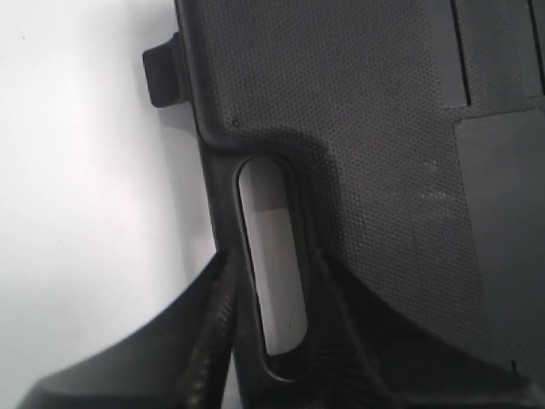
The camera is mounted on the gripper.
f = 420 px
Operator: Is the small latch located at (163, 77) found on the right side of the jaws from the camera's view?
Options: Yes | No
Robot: No
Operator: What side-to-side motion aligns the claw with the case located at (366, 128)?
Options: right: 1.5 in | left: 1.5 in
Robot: right: 1.5 in
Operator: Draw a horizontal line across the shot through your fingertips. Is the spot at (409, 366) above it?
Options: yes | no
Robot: no
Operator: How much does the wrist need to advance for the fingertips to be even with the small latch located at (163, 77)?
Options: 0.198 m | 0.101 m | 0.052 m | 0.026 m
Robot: 0.101 m
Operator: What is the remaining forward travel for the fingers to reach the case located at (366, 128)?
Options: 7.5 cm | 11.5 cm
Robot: 7.5 cm
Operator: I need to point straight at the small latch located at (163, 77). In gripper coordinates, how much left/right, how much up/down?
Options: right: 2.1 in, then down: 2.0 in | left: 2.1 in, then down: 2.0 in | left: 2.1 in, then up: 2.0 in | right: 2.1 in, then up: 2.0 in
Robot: left: 2.1 in, then up: 2.0 in
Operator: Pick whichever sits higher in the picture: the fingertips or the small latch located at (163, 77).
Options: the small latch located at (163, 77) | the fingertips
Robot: the small latch located at (163, 77)
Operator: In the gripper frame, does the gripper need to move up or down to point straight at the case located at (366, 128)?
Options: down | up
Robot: up
